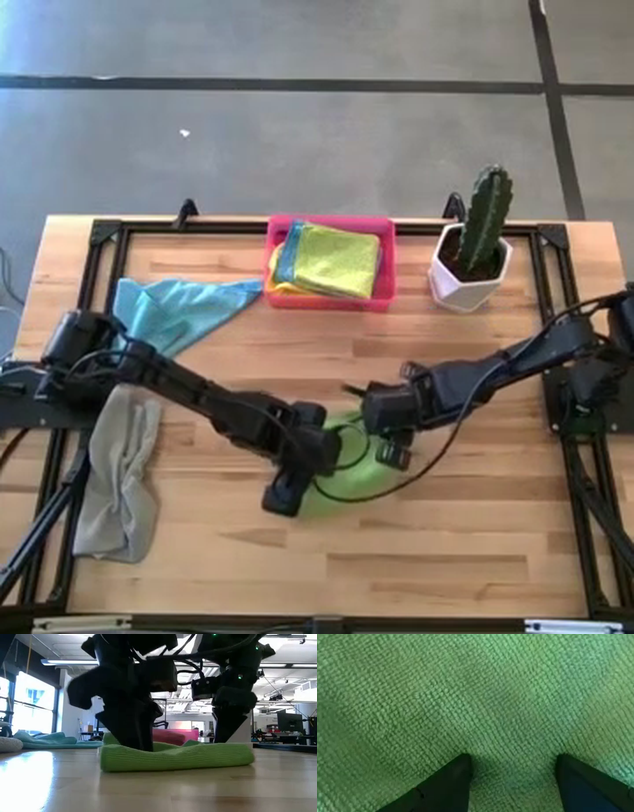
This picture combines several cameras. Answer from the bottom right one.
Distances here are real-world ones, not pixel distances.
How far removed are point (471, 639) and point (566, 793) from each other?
7.1cm

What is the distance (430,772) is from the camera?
108 millimetres

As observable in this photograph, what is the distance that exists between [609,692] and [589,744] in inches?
0.88

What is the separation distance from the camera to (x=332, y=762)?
10.5 cm

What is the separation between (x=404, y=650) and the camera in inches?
4.28

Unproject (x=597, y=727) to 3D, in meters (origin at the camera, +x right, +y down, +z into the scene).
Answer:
(0.049, 0.002, 0.103)

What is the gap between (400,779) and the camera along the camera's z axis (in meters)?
0.107

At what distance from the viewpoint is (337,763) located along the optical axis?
105 mm

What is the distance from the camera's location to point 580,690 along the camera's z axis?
0.103 metres

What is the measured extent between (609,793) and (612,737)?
0.039m

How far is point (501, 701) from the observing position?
0.345ft

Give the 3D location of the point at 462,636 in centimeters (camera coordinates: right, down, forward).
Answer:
(-0.5, -3.6, 10.8)

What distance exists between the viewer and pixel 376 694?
108 mm

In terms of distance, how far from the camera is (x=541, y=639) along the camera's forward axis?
10.5 centimetres

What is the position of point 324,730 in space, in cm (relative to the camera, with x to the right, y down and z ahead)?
(-5.8, 0.3, 10.6)

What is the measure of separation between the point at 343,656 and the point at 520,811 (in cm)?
9.5

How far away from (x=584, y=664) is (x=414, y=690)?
7.0 cm

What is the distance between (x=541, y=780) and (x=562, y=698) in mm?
35
